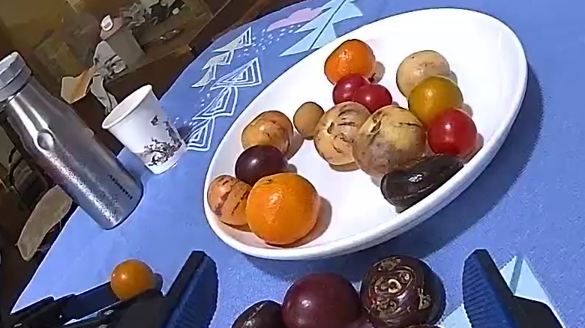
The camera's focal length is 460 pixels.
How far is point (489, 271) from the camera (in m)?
0.10
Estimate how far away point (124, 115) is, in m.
0.46
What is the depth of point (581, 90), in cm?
27.8
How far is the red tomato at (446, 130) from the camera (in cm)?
27.2
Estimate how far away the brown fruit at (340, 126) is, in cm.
31.8
